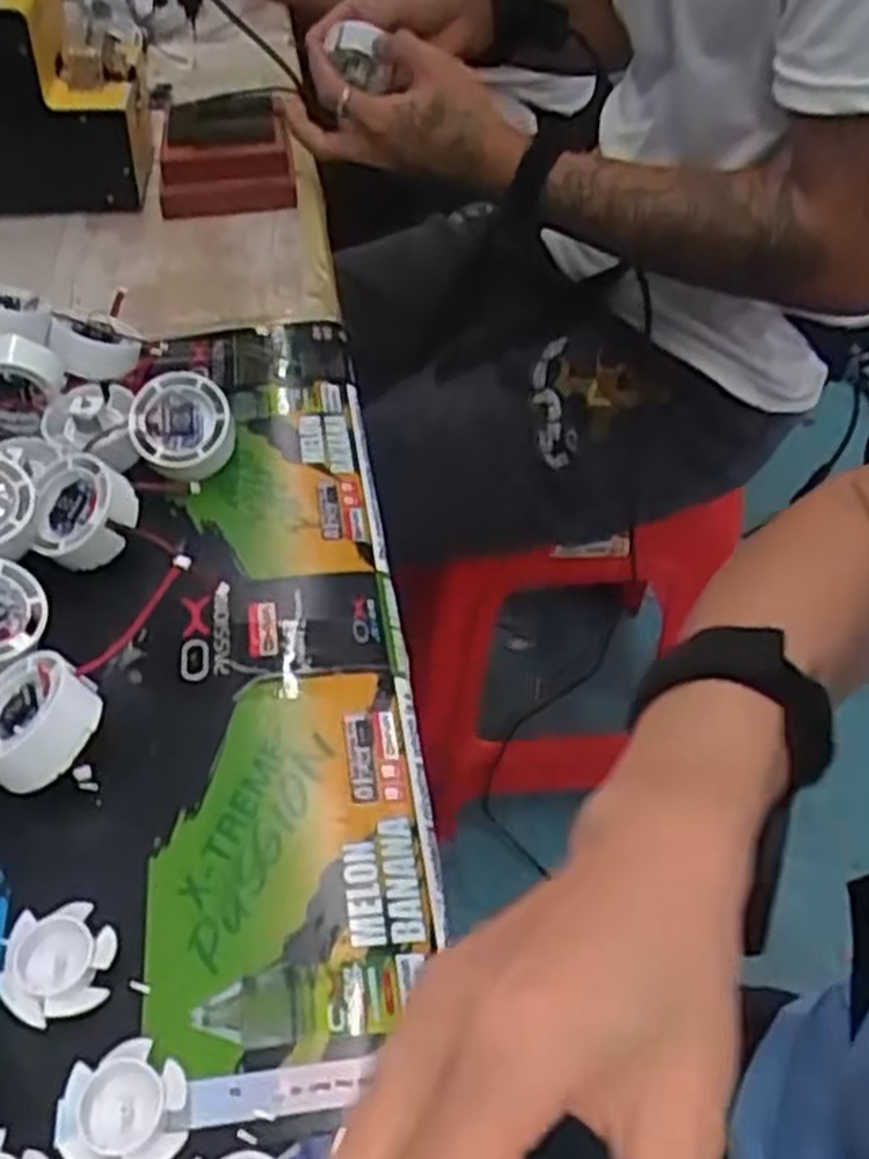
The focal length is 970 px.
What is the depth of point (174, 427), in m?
0.521
